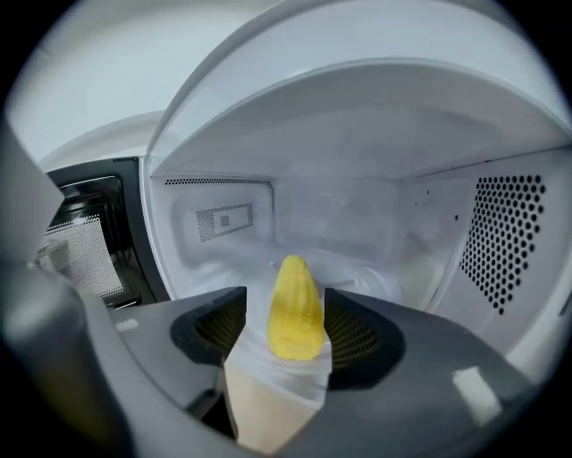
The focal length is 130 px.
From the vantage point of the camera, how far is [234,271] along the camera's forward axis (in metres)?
0.245

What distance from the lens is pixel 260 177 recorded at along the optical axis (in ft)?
0.925

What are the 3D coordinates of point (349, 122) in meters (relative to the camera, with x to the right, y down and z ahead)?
(0.049, -0.078, 0.084)

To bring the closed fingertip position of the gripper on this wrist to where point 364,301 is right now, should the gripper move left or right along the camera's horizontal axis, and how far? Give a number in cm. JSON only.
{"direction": "right", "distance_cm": 5.0}

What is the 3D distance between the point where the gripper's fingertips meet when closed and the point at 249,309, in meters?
0.091

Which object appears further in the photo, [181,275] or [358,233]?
[358,233]

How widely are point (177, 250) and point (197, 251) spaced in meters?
0.043

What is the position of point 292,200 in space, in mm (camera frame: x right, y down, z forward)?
(17, -60, 334)

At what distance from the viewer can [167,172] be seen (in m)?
0.127

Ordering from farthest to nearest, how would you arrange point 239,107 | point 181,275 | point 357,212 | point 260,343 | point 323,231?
1. point 323,231
2. point 357,212
3. point 181,275
4. point 260,343
5. point 239,107

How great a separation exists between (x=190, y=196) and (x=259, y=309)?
0.190 meters

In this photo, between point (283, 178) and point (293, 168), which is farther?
point (283, 178)

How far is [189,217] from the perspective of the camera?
18.6 cm

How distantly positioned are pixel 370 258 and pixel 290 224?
21.0 cm

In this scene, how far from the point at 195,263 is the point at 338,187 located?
0.305m

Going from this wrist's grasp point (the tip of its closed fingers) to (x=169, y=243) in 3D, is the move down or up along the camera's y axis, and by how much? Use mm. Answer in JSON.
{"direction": "up", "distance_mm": 27}

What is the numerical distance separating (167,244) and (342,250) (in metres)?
0.326

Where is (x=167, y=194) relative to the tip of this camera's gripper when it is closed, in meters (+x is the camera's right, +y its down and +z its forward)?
(-0.145, -0.092, 0.032)

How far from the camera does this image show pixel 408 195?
7.54 inches

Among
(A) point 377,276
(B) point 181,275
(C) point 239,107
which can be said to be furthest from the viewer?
(A) point 377,276

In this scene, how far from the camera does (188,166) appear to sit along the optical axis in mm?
139

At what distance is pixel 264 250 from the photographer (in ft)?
1.100

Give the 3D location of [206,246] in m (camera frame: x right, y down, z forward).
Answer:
(-0.144, 0.040, 0.223)

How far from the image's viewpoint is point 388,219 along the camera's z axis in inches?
8.97

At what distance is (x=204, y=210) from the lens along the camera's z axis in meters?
0.214

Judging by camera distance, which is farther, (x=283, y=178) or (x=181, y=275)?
(x=283, y=178)

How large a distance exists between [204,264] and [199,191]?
0.403 ft
